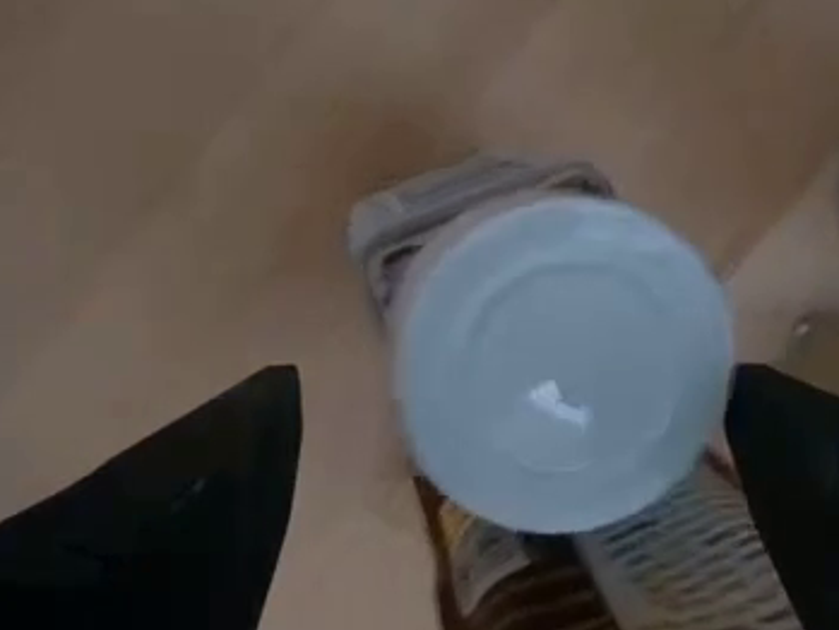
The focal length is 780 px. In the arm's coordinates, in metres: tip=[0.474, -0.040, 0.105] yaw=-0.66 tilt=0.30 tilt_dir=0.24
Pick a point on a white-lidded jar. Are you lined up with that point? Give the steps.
White-lidded jar: at (563, 364)
Spot straight below the gripper: (518, 398)
Error right in the image ≈ 0.004 m
Error up in the image ≈ 0.006 m
Image right, in the arm's axes = (cos(yaw), sin(yaw)) = (cos(-0.66), sin(-0.66)) = (0.790, -0.613)
Image up, in the arm's axes = (-sin(yaw), cos(yaw)) = (0.613, 0.790)
Move = error right × image right + error up × image up = 0.004 × (0.790, -0.613) + 0.006 × (0.613, 0.790) = (0.007, 0.002) m
Target = tip + move = (0.474, -0.040) + (0.007, 0.002) = (0.481, -0.038) m
Length of the move = √(0.007² + 0.002²) = 0.007 m
Lined up (within 0.02 m)? 0.007 < 0.02, so yes
